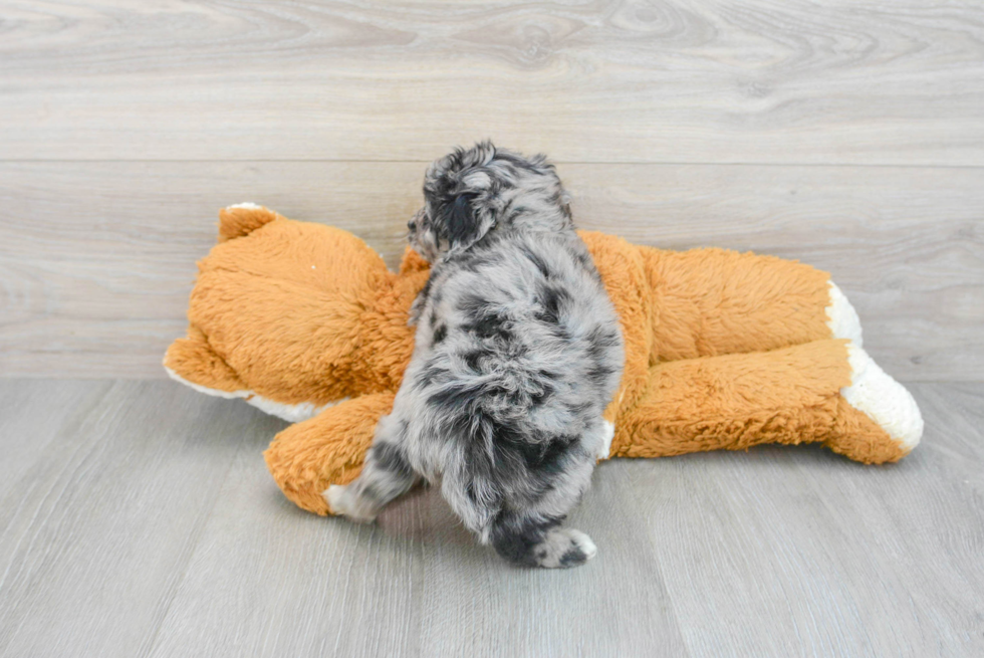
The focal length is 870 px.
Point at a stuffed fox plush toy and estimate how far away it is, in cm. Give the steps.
Location: (664, 300)
Edges: (188, 331), (911, 397)
Span in the image = √((911 − 188)² + (397 − 331)²) = 726 px
Real span ≈ 55.1 cm
Distance = focal length × real span / span in the image = 870 × 55.1 / 726 = 66.0 cm
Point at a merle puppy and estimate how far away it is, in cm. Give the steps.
Location: (500, 362)
Edges: (494, 545), (506, 151)
Span in the image = √((506 − 494)² + (545 − 151)²) = 394 px
Real span ≈ 25.5 cm
Distance = focal length × real span / span in the image = 870 × 25.5 / 394 = 56.3 cm
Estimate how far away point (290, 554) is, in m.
0.580
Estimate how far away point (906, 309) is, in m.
0.774
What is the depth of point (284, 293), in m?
0.650
